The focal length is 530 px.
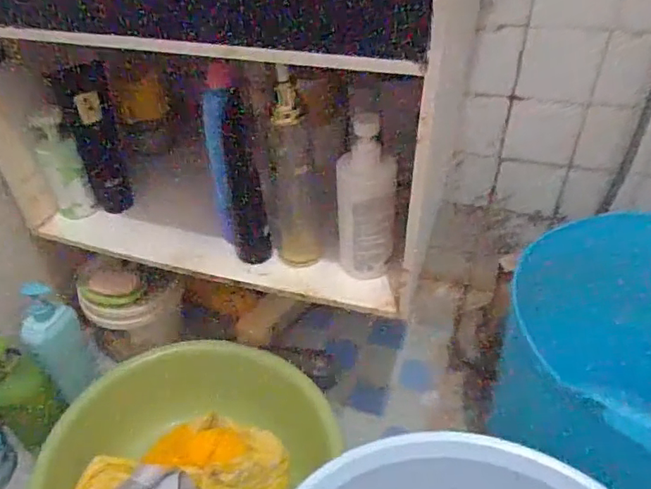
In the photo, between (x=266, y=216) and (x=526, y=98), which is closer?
(x=266, y=216)

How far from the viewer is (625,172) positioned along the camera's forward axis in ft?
2.856

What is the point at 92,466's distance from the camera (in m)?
0.715

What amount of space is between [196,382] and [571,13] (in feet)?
2.507

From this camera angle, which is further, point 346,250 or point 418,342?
point 418,342

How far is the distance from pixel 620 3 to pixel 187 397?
0.822 metres

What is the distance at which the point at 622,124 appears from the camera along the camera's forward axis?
2.773 ft

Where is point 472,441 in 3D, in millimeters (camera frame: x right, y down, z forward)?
(147, 200, 548)

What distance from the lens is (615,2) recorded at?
76.7 cm

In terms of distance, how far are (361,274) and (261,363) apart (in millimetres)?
252

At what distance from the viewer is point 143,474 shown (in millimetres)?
644

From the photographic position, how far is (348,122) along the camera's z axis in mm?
567

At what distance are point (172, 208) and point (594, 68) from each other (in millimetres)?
669

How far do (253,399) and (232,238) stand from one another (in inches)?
10.43

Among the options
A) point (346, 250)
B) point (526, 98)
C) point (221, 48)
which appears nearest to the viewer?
point (221, 48)

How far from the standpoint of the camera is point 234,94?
59.4cm

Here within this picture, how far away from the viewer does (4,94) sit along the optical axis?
2.162 feet

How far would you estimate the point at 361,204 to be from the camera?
0.611 metres

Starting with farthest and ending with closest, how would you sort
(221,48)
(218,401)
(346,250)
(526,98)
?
(526,98)
(218,401)
(346,250)
(221,48)

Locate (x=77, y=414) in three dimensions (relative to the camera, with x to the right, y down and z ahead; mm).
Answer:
(-350, 240, 714)

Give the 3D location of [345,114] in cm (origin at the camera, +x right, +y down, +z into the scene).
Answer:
(1.9, -13.5, 56.3)

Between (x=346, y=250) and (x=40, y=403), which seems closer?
(x=346, y=250)

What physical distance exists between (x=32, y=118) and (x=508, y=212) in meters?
0.782
